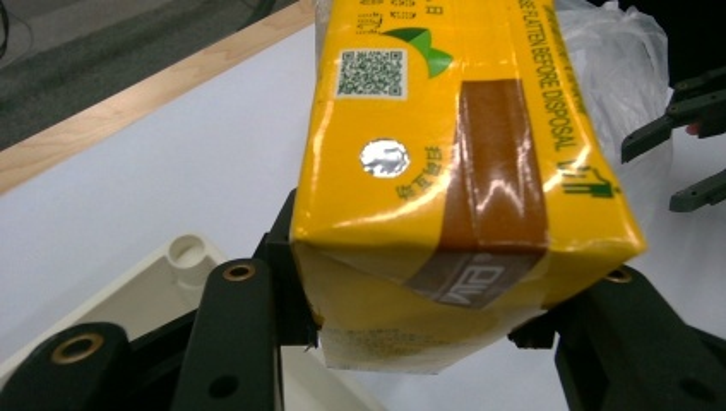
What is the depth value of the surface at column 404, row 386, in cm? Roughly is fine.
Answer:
24 cm
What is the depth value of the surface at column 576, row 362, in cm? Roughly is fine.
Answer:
7 cm
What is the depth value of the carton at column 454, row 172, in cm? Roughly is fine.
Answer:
5 cm
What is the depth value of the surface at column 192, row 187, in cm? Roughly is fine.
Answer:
28 cm
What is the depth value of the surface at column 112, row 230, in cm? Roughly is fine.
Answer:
25 cm
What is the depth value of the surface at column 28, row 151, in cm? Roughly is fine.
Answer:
29 cm
